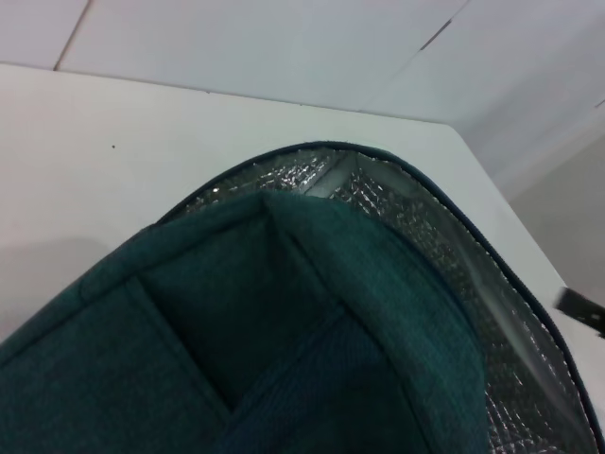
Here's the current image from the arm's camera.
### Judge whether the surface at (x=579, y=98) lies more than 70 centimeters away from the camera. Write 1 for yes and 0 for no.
1

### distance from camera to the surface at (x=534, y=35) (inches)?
29.3 inches

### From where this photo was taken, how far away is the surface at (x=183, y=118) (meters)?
0.502 meters

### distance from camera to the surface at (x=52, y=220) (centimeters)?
36.2 centimeters

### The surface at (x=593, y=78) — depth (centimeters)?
99.8 centimeters

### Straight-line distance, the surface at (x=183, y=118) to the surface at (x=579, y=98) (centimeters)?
85.2 centimeters

